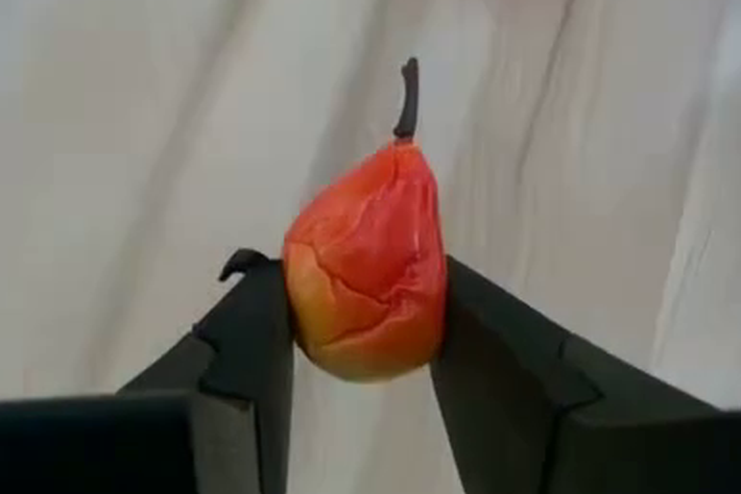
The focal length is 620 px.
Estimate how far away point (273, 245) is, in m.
0.201
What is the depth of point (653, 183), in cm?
23.2
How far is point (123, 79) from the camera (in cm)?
19.7
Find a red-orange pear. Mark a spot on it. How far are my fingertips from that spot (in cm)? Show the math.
Where the fingertips would meet: pixel (361, 276), depth ≈ 11.0 cm
Red-orange pear: pixel (367, 271), depth ≈ 9.2 cm
Ahead = object depth - fingertip depth = 9.2 - 11.0 = -1.8 cm
Right of the fingertips ≈ -0.1 cm
Down from the fingertips ≈ -0.4 cm
Total distance = sqrt(ahead^2 + right^2 + down^2) = sqrt((-1.8)^2 + (-0.1)^2 + (-0.4)^2) = 1.8 cm
